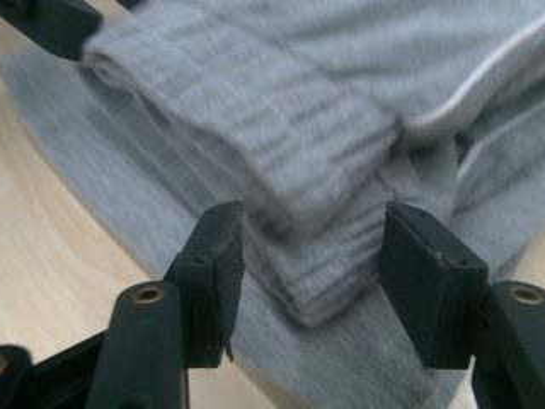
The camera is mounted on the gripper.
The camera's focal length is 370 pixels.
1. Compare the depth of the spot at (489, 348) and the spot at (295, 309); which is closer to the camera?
The spot at (489, 348)
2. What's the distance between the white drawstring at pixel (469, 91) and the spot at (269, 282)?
Approx. 3 inches
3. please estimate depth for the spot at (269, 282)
Approx. 4 inches
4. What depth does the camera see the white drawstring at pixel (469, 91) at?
Approx. 4 inches
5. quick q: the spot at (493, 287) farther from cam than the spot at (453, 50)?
No
